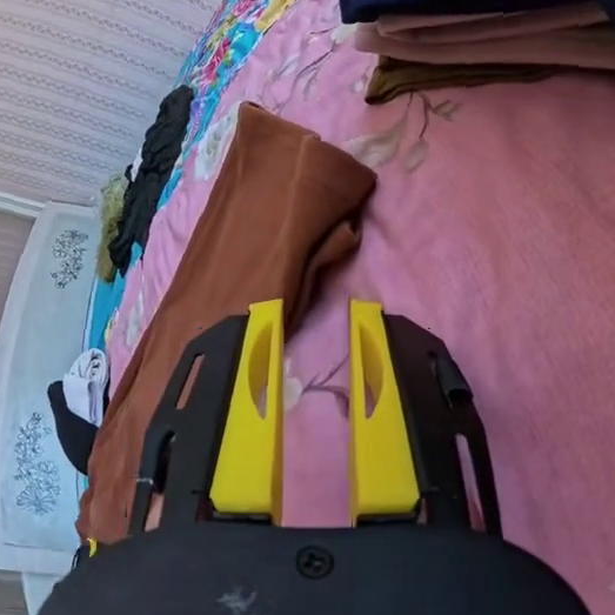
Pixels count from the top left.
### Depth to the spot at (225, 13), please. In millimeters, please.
730 millimeters

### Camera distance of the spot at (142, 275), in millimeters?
508 millimeters

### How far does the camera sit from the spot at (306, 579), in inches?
1.6 inches

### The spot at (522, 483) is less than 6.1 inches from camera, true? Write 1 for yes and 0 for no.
1

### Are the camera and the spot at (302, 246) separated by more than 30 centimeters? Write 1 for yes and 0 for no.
0

